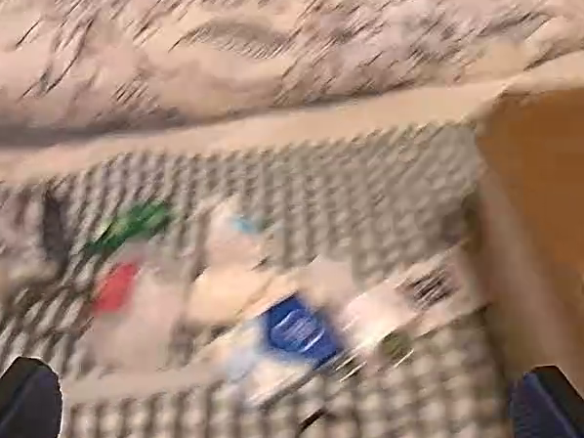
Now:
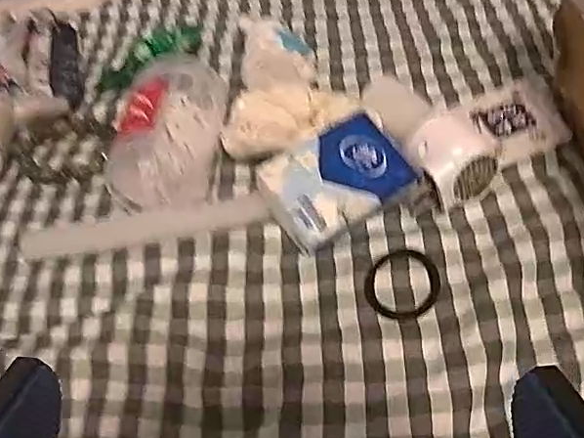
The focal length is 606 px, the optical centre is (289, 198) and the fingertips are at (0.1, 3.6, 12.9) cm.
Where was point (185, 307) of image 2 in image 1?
out of view
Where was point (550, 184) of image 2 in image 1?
[463, 348]
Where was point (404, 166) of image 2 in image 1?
[332, 340]
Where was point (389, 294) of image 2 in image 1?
out of view
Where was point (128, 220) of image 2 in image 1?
[104, 379]
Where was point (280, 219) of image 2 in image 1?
[228, 384]
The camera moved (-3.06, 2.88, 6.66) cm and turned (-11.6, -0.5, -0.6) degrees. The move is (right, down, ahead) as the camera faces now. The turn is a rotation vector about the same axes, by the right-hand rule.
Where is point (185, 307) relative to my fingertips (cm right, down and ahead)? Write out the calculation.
Match in image 1: out of view, so can't triangulate
Estimated depth ~ 29.5 cm
Right of the camera ~ -5.2 cm
Down from the camera ~ 5.4 cm
Offset = (right, down, depth) - fingertips = (-5.2, 5.4, 29.5) - (0.1, 3.6, 12.9) = (-5.3, 1.8, 16.6) cm
Between the fingers? no
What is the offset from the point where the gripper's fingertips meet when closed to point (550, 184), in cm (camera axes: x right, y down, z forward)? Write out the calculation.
Match in image 1: (463, 348)
Lens distortion: too large to triangulate
Estimated depth ~ 31.3 cm
Right of the camera ~ 14.4 cm
Down from the camera ~ -0.8 cm
Offset = (right, down, depth) - fingertips = (14.4, -0.8, 31.3) - (0.1, 3.6, 12.9) = (14.3, -4.4, 18.4) cm
Between the fingers? no
